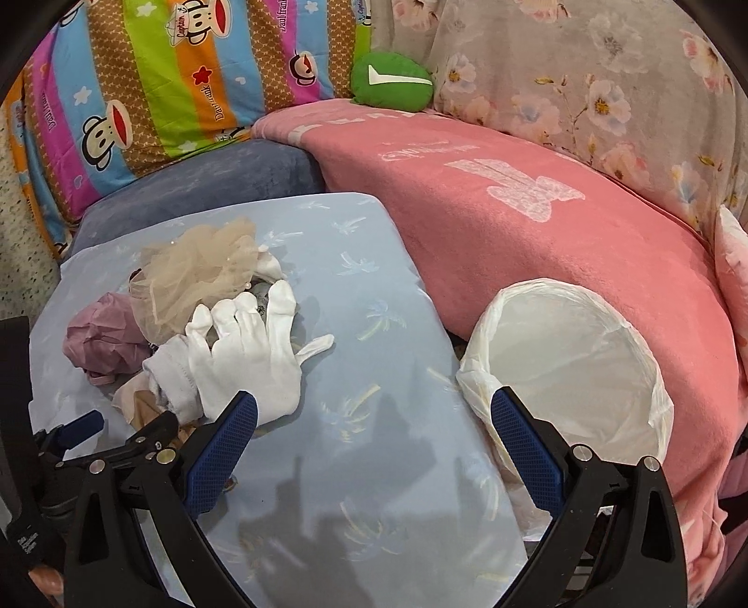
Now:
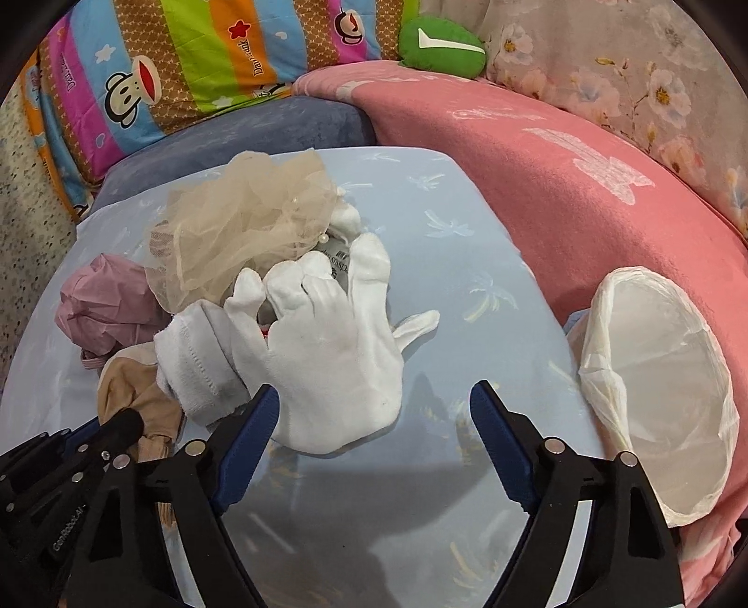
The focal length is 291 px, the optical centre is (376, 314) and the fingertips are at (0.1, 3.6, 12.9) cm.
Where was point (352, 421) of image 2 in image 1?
[263, 409]
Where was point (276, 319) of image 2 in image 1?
[218, 339]
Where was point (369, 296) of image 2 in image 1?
[279, 325]
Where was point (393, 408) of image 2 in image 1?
[292, 401]
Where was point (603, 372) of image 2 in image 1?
[473, 372]
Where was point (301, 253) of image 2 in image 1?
[236, 294]
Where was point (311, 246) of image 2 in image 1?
[242, 289]
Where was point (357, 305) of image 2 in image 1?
[271, 331]
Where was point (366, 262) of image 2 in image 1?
[279, 301]
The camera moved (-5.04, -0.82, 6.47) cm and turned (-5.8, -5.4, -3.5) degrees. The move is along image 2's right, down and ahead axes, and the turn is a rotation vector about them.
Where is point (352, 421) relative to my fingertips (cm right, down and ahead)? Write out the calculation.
Match in image 1: (263, 409)
Lens distortion: too large to triangulate
Estimated depth: about 12.7 cm
Right of the camera: about -1.1 cm
Down from the camera: about 4.9 cm
Offset = (right, down, depth) - fingertips = (-1.1, 4.9, 12.7) - (0.1, 3.6, 12.9) = (-1.2, 1.3, -0.2) cm
Would the fingertips close on that exact spot? maybe
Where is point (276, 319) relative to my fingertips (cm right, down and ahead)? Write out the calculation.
Match in image 1: (218, 339)
Lens distortion: too large to triangulate
Estimated depth: about 13.3 cm
Right of the camera = (x - centre x) * depth / focal length = (276 - 376) * 13.3 / 291 = -4.6 cm
Down from the camera = (y - centre y) * depth / focal length = (319 - 314) * 13.3 / 291 = 0.2 cm
Offset = (right, down, depth) - fingertips = (-4.6, 0.2, 13.3) - (0.1, 3.6, 12.9) = (-4.7, -3.4, 0.4) cm
Would the fingertips close on that exact spot? no
